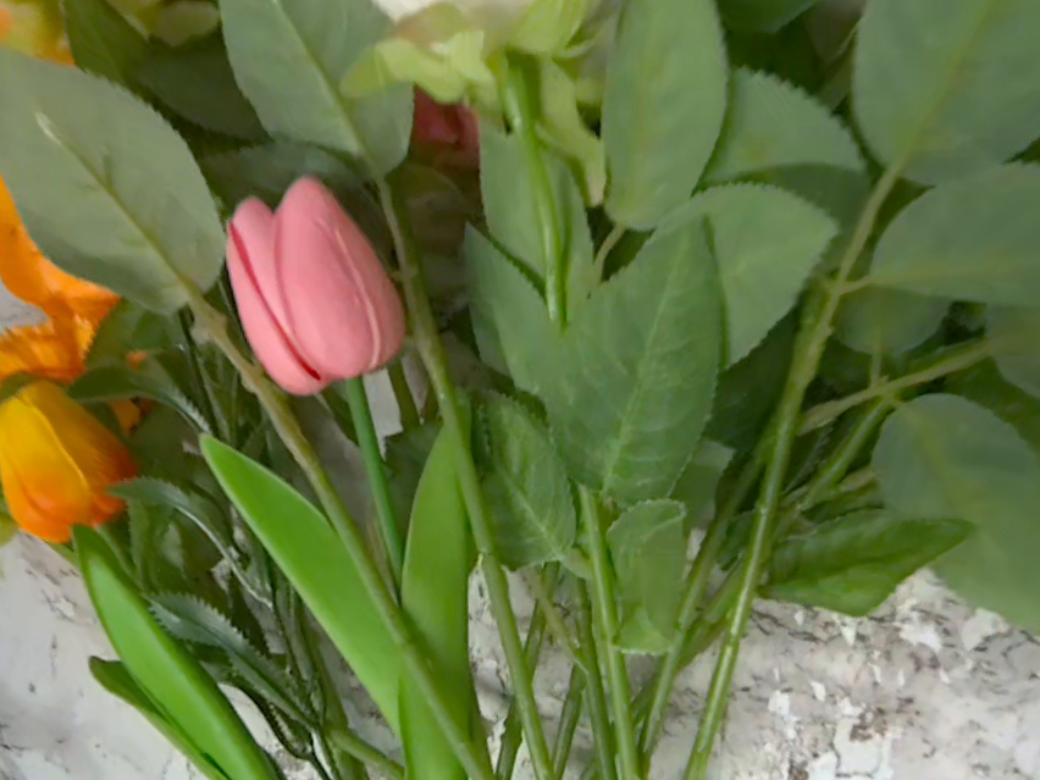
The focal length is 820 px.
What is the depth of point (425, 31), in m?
0.165
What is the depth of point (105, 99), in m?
0.168
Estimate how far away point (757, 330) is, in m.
0.166
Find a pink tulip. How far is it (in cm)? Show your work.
Pixel: (311, 283)
Edge pixels: (238, 314), (377, 259)
Size in pixels = √((377 − 238)² + (314 − 259)²) = 149 px
Real size ≈ 3.2 cm
Depth = focal length × real size / size in pixels = 820 × 3.2 / 149 = 17.6 cm
